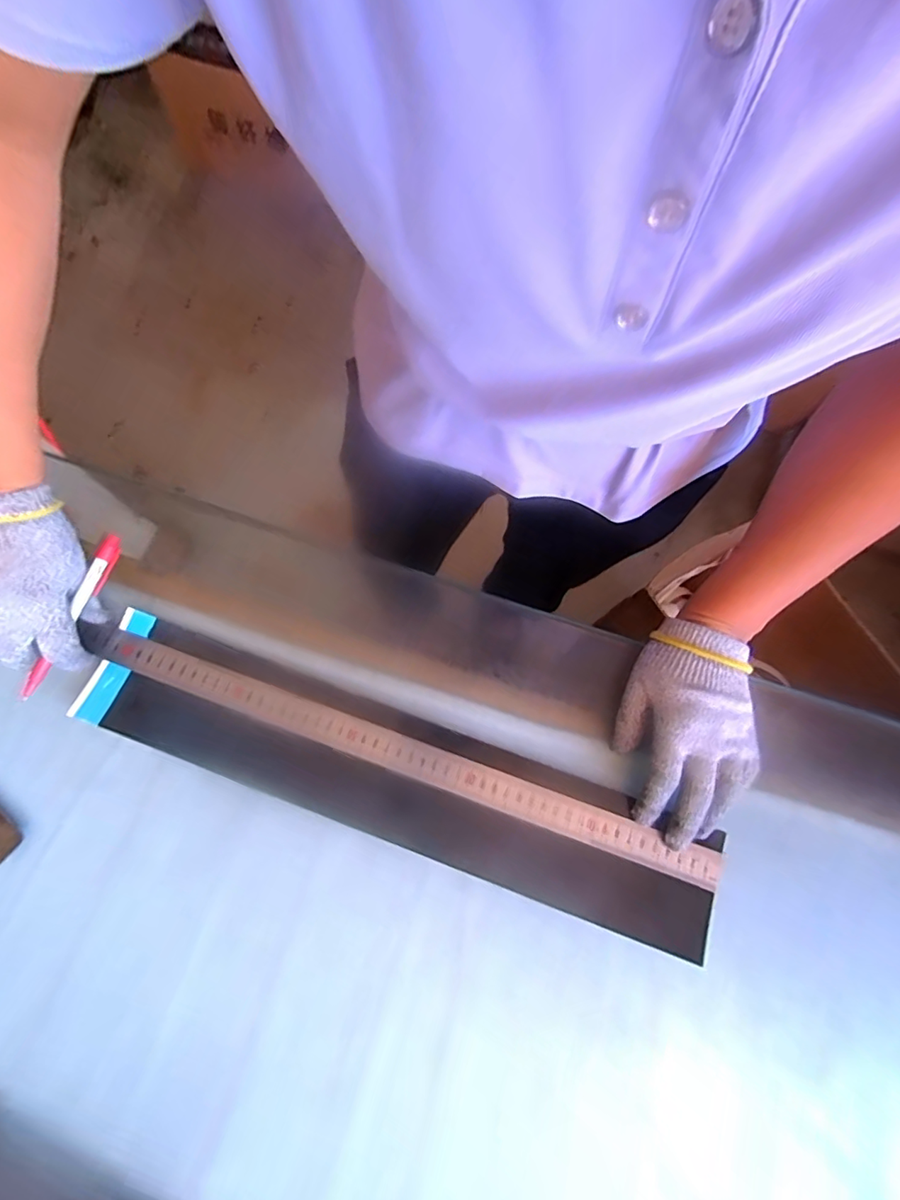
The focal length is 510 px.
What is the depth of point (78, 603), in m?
0.394
